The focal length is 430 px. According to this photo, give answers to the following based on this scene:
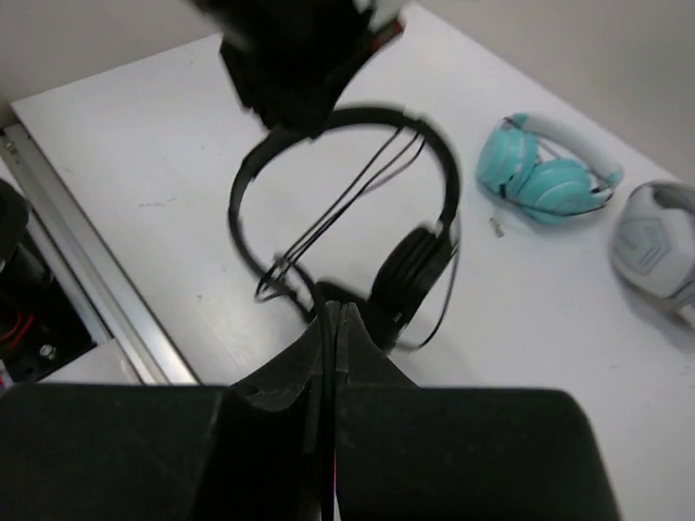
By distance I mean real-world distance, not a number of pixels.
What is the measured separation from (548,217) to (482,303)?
0.492 ft

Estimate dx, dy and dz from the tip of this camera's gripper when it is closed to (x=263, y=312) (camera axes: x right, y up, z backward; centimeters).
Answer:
(-9.2, -3.8, -29.6)

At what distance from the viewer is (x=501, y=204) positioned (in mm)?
566

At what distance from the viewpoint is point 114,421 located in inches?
1.25

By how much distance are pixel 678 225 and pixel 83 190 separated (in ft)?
2.206

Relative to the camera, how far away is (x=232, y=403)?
35mm

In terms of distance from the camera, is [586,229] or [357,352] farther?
[586,229]

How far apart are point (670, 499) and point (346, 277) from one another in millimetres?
375

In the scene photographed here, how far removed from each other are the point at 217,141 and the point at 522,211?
1.363ft

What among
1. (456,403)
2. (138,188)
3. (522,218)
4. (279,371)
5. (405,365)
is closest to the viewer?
(456,403)

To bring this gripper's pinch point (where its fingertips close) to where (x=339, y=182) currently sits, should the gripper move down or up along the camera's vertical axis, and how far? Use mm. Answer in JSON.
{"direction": "up", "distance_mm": 115}

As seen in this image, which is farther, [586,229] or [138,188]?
[586,229]

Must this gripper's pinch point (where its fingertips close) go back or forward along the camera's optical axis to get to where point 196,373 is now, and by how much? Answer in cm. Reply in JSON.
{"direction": "forward", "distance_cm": 25.5}

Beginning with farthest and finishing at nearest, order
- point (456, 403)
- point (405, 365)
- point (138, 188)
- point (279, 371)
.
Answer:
point (138, 188), point (405, 365), point (279, 371), point (456, 403)

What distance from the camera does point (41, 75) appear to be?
563 mm

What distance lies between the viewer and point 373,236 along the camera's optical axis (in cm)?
51.3

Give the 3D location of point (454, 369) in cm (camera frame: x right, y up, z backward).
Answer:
(10.0, -11.5, -43.6)

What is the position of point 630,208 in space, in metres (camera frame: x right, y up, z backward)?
(0.335, 0.060, -0.518)

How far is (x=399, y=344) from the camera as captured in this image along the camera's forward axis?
17.47 inches

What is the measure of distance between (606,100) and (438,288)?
0.444 meters

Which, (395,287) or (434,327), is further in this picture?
(434,327)

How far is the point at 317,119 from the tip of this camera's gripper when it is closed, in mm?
175

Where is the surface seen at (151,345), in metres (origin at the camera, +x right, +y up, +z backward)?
(-0.201, -0.086, -0.414)

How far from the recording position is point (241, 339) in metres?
0.427

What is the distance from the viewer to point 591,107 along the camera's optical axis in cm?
68.3

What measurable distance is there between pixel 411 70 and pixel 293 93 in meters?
0.540

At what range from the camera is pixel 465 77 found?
0.710 metres
